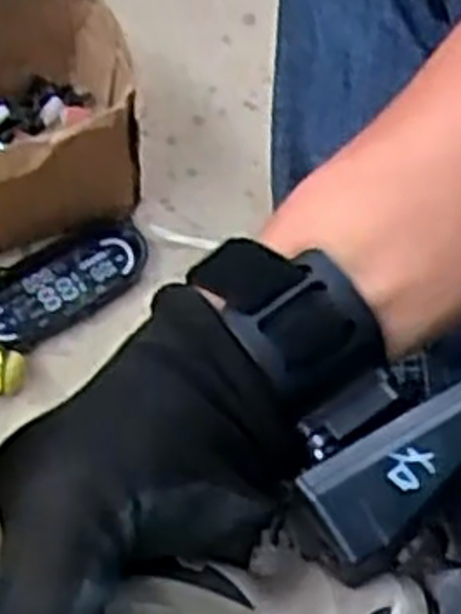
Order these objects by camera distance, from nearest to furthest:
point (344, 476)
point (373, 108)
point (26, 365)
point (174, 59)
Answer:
point (344, 476) → point (373, 108) → point (26, 365) → point (174, 59)

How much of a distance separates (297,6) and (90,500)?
262mm

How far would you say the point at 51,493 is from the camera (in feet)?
0.871

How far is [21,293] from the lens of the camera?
27.62 inches

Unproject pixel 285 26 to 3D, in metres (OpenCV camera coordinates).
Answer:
(0.023, -0.118, 0.472)

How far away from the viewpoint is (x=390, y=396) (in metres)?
0.314

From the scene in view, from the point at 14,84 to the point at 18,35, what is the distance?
4.3 cm

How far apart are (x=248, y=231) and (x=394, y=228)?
442 millimetres

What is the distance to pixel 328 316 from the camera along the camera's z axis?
301 millimetres

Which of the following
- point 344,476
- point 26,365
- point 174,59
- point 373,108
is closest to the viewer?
point 344,476

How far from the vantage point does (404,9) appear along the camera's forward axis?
1.329ft

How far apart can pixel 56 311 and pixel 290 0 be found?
12.01 inches

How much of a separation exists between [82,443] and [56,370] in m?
0.412

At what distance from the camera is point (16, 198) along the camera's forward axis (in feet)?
2.195

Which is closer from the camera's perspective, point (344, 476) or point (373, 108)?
point (344, 476)

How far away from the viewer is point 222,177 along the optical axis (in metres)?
0.763

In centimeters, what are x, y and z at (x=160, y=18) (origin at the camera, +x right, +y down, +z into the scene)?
(-5.3, -21.3, 82.3)

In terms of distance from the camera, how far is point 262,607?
1.010 feet

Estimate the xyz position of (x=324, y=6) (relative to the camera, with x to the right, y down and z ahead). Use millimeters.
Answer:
(36, -116, 435)

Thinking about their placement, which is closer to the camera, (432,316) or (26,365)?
(432,316)

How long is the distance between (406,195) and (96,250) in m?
0.436

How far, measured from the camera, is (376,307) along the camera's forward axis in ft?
1.017

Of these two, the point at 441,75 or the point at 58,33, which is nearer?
the point at 441,75
